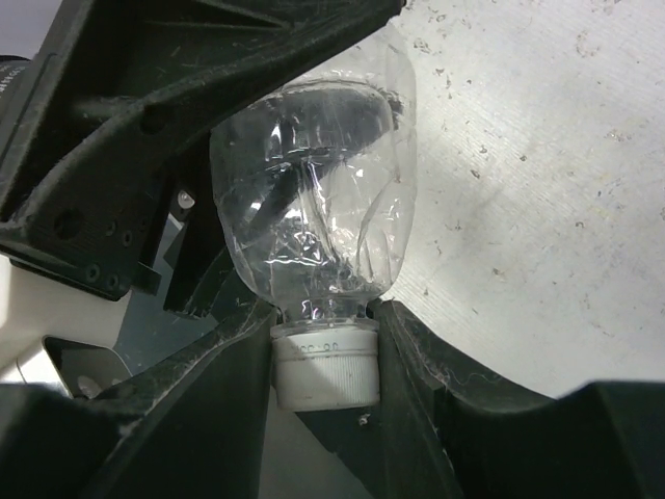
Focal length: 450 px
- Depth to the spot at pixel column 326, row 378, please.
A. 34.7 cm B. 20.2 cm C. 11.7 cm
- C. 11.7 cm
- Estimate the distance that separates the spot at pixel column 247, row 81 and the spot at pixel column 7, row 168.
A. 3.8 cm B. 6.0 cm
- B. 6.0 cm
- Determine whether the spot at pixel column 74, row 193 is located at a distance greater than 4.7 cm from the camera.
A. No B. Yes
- B. Yes
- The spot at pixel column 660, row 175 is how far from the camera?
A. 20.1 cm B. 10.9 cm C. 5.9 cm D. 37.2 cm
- D. 37.2 cm
